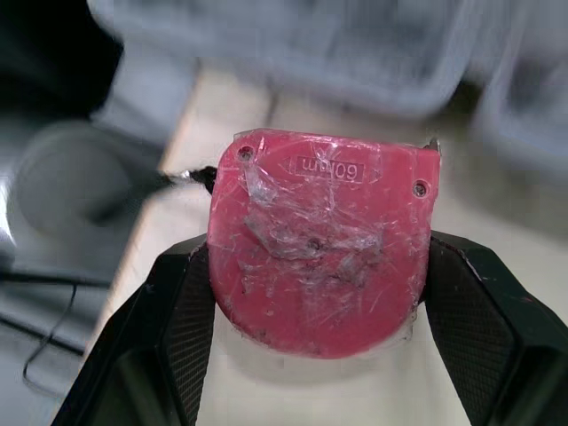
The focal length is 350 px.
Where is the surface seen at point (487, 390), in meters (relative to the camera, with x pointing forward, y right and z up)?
(0.064, 0.038, -0.033)

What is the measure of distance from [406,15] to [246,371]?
12.1cm

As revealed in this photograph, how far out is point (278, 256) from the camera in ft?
0.278

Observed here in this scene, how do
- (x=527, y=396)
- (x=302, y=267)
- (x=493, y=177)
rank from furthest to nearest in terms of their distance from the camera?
(x=493, y=177)
(x=302, y=267)
(x=527, y=396)

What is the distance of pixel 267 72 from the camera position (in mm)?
102

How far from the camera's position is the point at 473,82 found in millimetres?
100

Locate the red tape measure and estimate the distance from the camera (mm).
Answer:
(319, 249), 85 mm

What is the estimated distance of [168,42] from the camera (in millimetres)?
105

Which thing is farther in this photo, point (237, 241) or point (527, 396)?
point (237, 241)

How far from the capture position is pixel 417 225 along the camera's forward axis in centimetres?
8.5

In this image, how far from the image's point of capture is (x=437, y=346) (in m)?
0.088

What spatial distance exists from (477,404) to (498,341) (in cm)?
1.7

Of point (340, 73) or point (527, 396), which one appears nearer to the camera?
point (527, 396)

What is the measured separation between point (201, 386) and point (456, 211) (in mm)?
86

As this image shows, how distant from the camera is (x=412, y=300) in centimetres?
8.4

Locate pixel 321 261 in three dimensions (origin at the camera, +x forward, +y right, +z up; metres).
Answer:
(0.084, 0.009, -0.012)

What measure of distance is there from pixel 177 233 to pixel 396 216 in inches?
2.71

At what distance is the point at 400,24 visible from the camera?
0.357 feet
